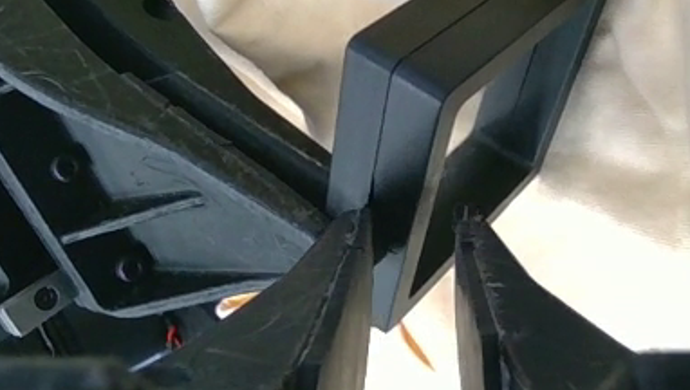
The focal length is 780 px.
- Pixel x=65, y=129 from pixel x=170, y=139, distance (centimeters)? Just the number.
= 4.1
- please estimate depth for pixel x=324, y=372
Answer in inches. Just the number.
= 3.3
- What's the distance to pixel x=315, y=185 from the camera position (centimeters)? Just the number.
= 16.7
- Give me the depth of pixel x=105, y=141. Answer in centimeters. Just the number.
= 18.7
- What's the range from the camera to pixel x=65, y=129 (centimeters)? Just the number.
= 19.6
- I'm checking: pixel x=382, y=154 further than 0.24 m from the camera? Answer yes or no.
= no
